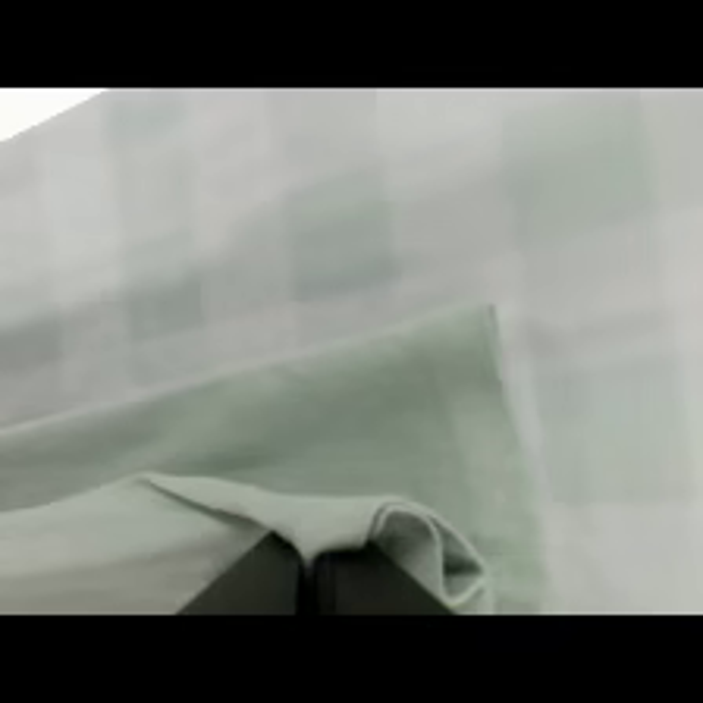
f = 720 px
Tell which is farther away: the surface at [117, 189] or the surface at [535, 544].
surface at [117, 189]

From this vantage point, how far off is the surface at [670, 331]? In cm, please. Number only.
20.1

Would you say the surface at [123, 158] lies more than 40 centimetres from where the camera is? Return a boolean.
False

